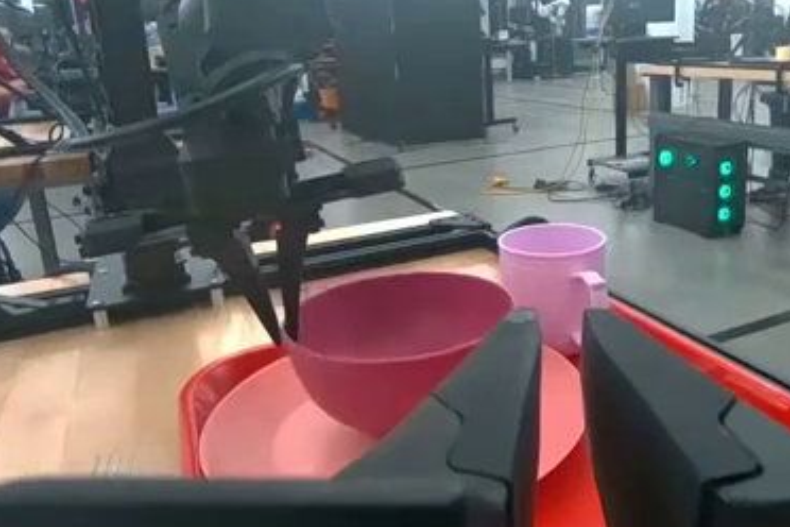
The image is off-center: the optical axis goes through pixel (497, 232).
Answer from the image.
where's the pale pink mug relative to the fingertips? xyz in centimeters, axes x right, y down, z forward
(3.1, 0.9, 41.3)
